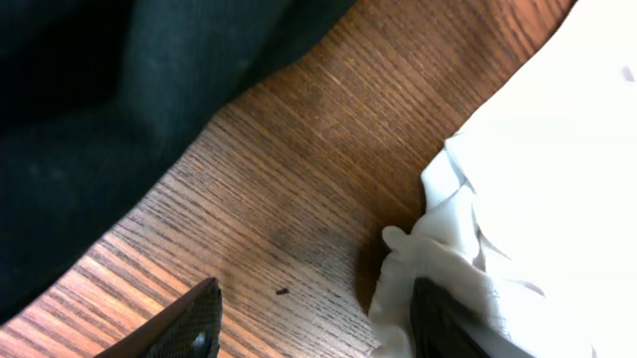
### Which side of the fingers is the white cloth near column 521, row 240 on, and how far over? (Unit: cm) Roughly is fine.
7 centimetres to the right

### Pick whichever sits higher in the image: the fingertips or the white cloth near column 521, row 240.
the white cloth near column 521, row 240

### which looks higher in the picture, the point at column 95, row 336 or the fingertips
the fingertips

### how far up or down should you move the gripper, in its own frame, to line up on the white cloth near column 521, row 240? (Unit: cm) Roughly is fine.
1 centimetre up

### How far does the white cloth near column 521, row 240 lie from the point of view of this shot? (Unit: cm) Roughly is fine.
10 centimetres

